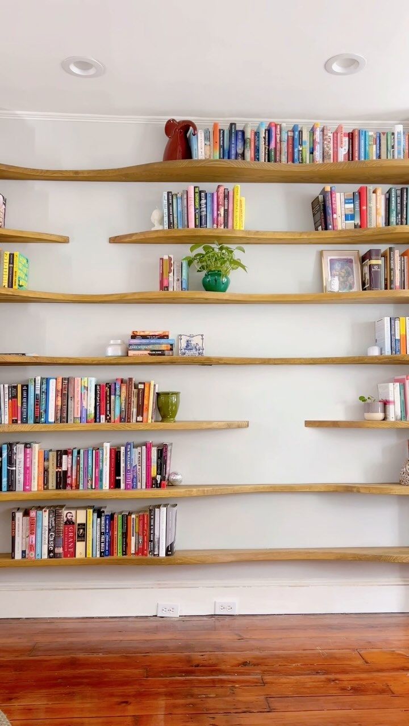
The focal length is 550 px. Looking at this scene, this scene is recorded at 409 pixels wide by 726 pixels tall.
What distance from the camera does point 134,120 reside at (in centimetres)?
309

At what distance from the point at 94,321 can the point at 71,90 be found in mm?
1204

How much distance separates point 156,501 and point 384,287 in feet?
5.63

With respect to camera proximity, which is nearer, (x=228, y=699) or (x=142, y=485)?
(x=228, y=699)

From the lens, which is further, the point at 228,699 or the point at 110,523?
the point at 110,523

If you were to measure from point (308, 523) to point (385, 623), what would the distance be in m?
0.61

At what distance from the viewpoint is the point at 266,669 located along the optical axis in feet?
7.56

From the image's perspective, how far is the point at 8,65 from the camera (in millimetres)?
2600

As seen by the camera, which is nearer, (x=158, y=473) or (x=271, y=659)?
(x=271, y=659)

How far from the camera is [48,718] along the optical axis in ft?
6.40

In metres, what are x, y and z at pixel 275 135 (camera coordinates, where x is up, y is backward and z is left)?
(1.26, -3.00, -0.39)

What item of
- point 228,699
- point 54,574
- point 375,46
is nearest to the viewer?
point 228,699

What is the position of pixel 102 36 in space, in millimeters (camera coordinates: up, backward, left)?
(1436, -2391, 447)

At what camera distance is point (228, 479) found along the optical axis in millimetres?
3006

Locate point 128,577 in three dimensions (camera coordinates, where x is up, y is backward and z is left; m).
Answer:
(-1.15, -2.93, 0.41)

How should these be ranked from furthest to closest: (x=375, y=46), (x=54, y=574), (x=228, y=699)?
1. (x=54, y=574)
2. (x=375, y=46)
3. (x=228, y=699)

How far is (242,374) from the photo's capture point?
3.05 meters

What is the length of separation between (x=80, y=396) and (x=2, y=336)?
0.60 metres

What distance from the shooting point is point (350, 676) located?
2.26m

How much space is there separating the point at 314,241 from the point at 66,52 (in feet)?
5.07

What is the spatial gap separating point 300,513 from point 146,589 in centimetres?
93

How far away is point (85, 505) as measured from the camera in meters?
2.96

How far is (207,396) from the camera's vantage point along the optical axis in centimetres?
304
